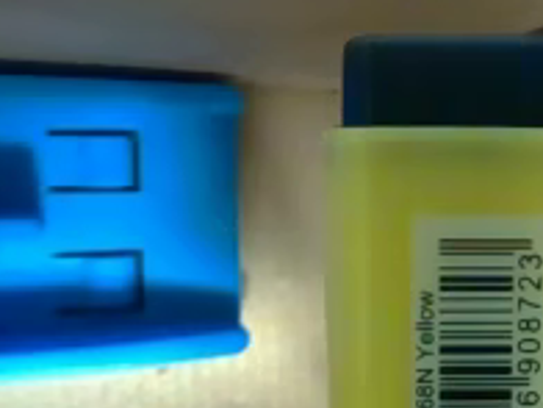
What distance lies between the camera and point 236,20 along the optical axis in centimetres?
12.8

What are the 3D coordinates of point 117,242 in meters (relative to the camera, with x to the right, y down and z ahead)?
(-0.028, 0.008, 0.176)

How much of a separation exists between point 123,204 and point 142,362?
30 millimetres

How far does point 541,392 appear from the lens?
74 mm

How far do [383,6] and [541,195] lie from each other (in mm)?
46

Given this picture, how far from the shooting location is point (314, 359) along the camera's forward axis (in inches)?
7.82

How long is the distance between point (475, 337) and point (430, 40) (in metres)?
0.026

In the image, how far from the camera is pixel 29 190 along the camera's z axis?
0.170 metres

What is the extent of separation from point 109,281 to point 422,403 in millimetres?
109

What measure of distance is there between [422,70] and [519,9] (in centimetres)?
3.8

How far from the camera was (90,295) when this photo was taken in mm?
176

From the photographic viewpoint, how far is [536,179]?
0.074 metres

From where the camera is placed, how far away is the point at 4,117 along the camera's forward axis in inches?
6.49

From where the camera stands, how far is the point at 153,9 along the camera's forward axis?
122 millimetres

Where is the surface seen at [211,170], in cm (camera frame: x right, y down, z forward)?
(-1.1, -0.6, 18.1)

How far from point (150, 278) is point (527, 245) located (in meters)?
0.113

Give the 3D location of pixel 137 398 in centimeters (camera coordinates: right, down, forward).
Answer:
(-2.7, 4.0, 18.9)

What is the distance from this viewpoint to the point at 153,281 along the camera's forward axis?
0.178 m
